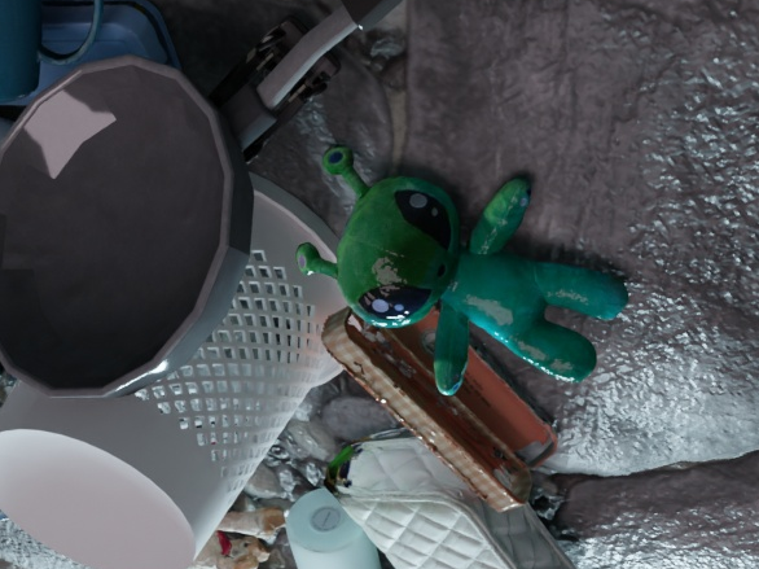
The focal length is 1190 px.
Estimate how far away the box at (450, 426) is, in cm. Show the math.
Edges: (331, 315), (529, 500)
True span: about 17.4 cm
Span in the image = sqrt((529 - 331)^2 + (500 - 315)^2) = 271 px
Distance from the camera = focal length * true span / span in the image = 1190 * 17.4 / 271 = 76.4 cm
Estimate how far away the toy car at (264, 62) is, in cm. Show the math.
Edges: (241, 154), (339, 58)
True span: about 7.4 cm
Span in the image = sqrt((339 - 241)^2 + (154 - 58)^2) = 137 px
Distance from the camera = focal length * true span / span in the image = 1190 * 7.4 / 137 = 64.3 cm
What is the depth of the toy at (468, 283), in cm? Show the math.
Edges: (328, 148), (588, 376)
True span: about 20.0 cm
Span in the image = sqrt((588 - 328)^2 + (376 - 148)^2) = 346 px
Distance from the camera = focal length * true span / span in the image = 1190 * 20.0 / 346 = 68.8 cm
